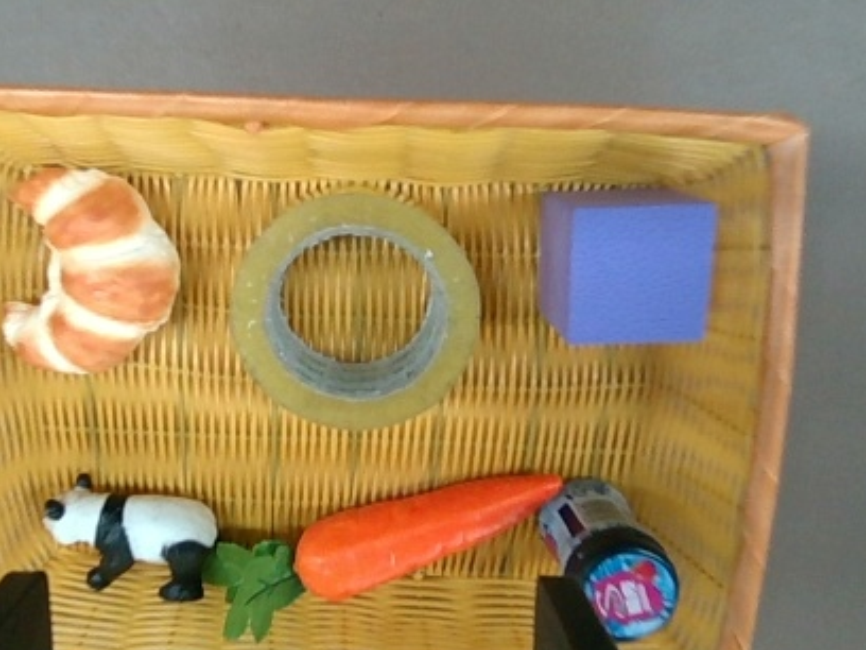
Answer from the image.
the tape seen at (344, 394) real width: 0.110 metres
the basket seen at (680, 421) z distance from camera: 0.414 metres
the tape seen at (344, 394) camera distance: 0.385 metres
